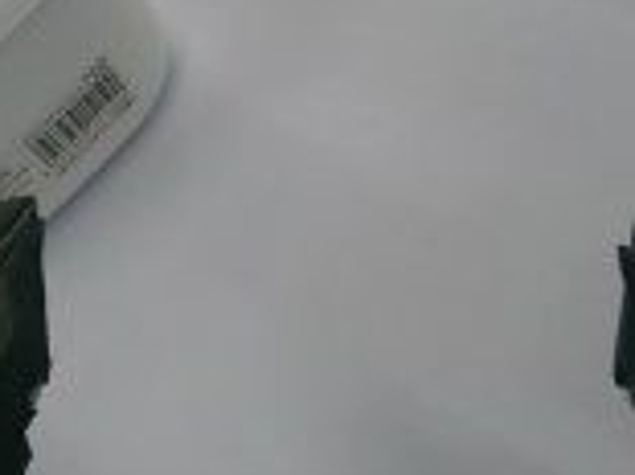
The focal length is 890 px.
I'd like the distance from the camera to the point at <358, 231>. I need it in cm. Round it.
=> 19 cm
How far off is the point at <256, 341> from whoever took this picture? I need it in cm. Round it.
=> 19 cm
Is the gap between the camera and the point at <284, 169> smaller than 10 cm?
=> nope
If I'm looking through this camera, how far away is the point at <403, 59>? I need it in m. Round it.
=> 0.21 m
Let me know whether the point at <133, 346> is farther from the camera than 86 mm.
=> yep
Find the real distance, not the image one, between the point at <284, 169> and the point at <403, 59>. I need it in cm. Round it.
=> 4 cm
